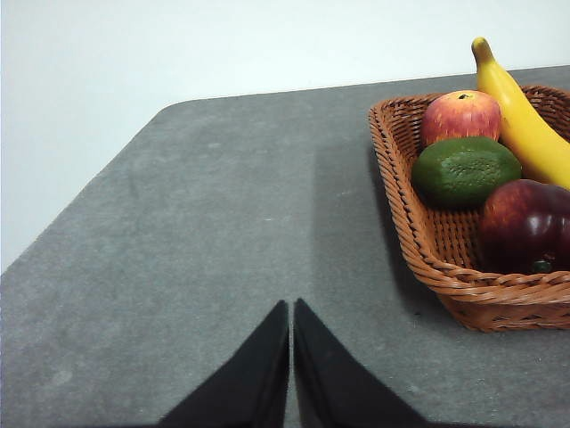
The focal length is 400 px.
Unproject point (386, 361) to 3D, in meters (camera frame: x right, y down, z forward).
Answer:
(0.055, 0.085, 0.235)

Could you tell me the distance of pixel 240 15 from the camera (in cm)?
64.4

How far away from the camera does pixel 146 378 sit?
0.243 m

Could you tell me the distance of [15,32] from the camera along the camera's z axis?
66.3 centimetres

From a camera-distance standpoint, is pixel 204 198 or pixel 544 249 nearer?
pixel 544 249

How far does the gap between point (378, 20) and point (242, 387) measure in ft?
2.211

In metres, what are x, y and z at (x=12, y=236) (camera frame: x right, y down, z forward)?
(-0.589, 0.047, 0.858)

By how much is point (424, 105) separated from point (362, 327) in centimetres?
26.6

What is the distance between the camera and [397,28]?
0.646 meters

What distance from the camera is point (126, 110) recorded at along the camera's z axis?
729mm

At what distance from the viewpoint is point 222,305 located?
28.7 cm

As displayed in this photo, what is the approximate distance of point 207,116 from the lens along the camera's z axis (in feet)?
2.138

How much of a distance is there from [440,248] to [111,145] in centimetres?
66.5

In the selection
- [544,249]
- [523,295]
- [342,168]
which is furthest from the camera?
[342,168]

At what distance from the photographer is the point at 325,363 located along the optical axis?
85 millimetres

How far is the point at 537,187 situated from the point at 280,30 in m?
0.518

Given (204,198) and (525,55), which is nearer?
(204,198)
